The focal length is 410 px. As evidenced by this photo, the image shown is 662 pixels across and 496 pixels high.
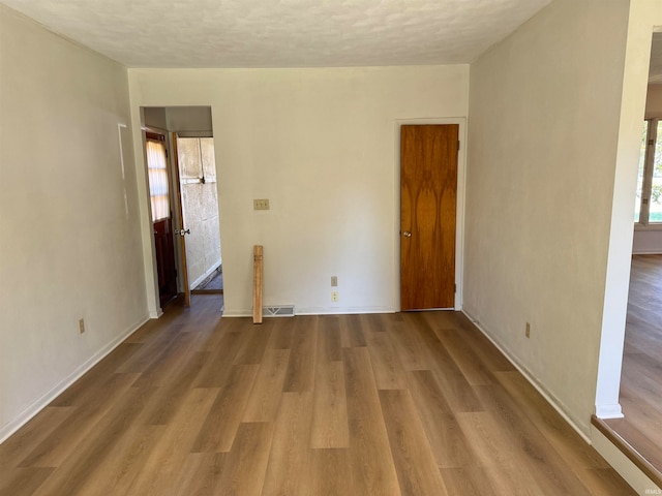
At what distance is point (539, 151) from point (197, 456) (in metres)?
2.80

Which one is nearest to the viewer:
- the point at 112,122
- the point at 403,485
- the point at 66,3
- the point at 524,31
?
the point at 403,485

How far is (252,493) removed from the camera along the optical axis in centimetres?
194

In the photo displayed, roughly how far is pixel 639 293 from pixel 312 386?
4047 mm

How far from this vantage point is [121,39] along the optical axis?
3.13 meters

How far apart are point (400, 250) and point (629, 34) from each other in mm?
2729

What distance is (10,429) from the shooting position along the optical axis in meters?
2.41

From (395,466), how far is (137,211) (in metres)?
3.43

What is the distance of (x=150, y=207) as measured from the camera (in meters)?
4.29

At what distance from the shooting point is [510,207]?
3.18 m

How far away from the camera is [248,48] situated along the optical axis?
11.0 feet

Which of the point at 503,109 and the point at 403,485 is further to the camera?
the point at 503,109

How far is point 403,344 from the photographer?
3.61 metres

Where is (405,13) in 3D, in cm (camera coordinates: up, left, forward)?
(155, -50, 270)

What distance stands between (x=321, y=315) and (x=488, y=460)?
8.23ft

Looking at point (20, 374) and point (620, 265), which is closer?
point (620, 265)

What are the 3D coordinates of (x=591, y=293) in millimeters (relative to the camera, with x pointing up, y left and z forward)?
(-247, -1397, 2191)

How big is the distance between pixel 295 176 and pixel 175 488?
2.97 meters

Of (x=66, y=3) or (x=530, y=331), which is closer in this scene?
(x=66, y=3)

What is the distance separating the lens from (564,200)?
2.44 metres

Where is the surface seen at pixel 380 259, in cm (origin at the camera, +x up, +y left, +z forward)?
(-13, -53, 438)

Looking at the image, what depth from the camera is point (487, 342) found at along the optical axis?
11.8ft

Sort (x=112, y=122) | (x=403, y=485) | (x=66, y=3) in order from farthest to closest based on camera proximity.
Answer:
(x=112, y=122) > (x=66, y=3) > (x=403, y=485)
